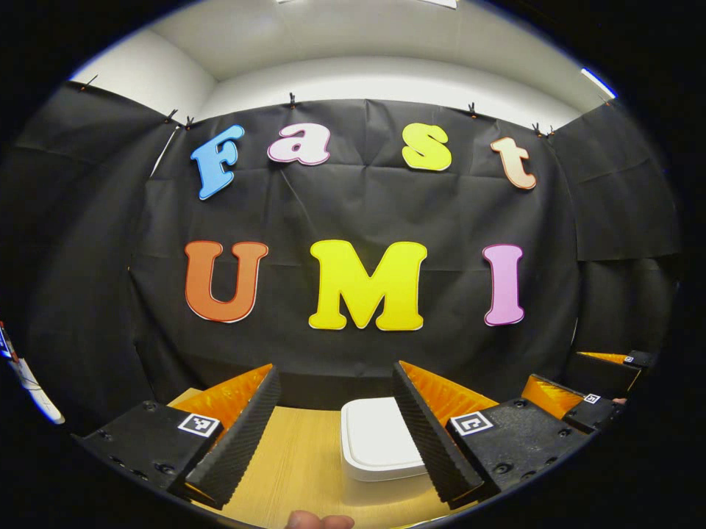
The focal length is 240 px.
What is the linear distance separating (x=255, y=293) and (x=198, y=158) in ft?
2.102

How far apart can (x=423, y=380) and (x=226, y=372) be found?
30.21 inches

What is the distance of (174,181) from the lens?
0.661 m

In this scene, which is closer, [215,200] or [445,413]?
[445,413]

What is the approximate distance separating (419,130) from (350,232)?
534mm

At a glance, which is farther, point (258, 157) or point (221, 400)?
point (258, 157)

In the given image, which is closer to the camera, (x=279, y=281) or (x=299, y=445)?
(x=299, y=445)

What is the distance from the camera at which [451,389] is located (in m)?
0.098

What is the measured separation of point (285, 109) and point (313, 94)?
15.1 centimetres

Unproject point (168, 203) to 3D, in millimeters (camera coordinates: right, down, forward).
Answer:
(-681, -267, 649)

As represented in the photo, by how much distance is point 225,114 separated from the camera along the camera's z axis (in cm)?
69.4

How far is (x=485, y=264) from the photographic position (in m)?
0.695

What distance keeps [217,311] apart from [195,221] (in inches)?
14.07

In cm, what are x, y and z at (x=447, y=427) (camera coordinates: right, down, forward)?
(3.7, 7.0, 6.3)

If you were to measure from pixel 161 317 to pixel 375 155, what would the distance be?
99.5 centimetres

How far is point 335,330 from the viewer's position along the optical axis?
0.670 meters

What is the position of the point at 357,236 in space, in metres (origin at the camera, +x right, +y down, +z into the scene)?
(0.015, -0.096, 0.697)

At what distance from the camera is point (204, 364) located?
0.622 m

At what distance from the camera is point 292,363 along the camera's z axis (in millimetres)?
647

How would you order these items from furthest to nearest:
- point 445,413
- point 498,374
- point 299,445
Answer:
1. point 498,374
2. point 299,445
3. point 445,413

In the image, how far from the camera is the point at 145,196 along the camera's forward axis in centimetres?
60.0

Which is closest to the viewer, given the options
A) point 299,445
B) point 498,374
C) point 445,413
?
point 445,413

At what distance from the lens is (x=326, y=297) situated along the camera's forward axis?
676mm
